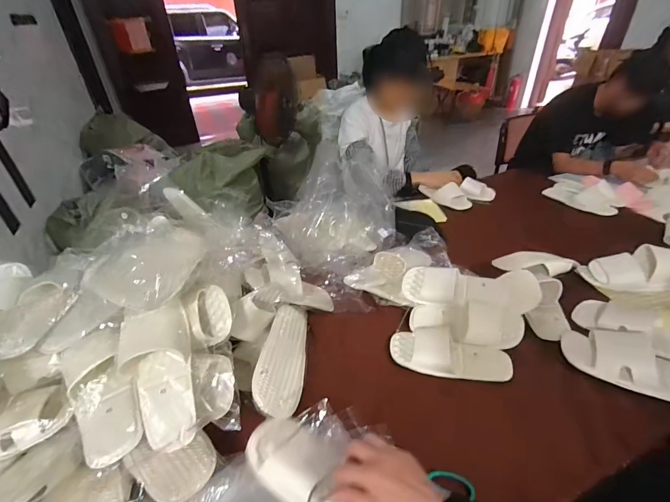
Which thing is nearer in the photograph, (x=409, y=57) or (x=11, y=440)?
(x=11, y=440)

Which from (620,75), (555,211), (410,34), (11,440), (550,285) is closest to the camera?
(11,440)

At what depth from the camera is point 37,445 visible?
0.54 metres

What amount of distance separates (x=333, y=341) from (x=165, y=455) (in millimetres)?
383

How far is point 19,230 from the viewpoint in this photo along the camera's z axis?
1.35 metres

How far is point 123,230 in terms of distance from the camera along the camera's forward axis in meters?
0.79

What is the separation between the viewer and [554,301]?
0.82 meters

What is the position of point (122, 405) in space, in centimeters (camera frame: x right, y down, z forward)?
(-35.2, 25.6, 55.8)

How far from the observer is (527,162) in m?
2.04

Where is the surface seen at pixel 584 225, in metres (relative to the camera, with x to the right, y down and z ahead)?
(0.792, -0.077, 1.139)

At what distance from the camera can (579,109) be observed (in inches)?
71.01

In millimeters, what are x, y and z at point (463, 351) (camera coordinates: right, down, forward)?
(267, 211, 725)

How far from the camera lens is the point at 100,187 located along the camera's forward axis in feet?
6.87

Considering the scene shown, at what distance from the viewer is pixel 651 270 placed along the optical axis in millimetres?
866

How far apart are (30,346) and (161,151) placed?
223.4cm

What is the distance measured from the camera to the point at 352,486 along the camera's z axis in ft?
1.26

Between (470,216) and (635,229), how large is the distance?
46.9 centimetres

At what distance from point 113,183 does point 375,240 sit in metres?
1.92

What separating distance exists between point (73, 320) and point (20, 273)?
215 millimetres

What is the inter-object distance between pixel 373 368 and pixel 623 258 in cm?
70.4

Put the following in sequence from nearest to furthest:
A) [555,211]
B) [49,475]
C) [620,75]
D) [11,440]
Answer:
[49,475] < [11,440] < [555,211] < [620,75]

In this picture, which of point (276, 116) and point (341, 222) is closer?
point (341, 222)
